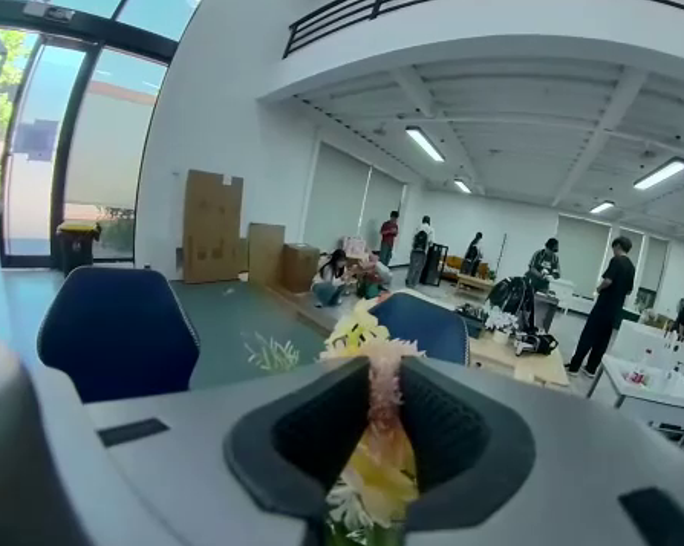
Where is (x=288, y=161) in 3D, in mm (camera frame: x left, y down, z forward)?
(865, -1689, 3325)

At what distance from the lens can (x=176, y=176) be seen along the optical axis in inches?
91.02

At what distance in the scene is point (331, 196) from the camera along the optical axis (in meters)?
4.24

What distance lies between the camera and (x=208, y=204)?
2535 millimetres

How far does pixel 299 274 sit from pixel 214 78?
289.1 cm

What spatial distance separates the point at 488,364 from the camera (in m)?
1.09

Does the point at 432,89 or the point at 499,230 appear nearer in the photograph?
the point at 432,89

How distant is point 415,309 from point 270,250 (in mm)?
3138

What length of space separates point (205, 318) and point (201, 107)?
7.714 feet

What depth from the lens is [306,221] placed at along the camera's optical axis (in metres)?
4.03

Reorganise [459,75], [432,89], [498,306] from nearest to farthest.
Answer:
[498,306] → [459,75] → [432,89]

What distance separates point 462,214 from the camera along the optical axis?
16.172ft

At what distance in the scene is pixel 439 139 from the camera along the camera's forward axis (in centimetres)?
314.8

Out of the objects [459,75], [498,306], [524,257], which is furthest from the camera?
[524,257]

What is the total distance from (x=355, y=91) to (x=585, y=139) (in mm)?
3024

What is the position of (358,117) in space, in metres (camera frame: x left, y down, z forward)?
(-0.195, -2.491, 3.216)

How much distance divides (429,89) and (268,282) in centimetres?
340.6

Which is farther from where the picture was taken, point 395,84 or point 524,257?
point 524,257

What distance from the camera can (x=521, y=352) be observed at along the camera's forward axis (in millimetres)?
1068

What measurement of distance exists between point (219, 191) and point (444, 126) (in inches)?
120.65

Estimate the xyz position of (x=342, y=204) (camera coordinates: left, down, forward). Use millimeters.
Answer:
(22, -1379, 4525)

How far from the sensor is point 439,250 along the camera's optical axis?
4919 mm

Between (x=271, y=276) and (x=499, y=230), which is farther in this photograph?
(x=499, y=230)
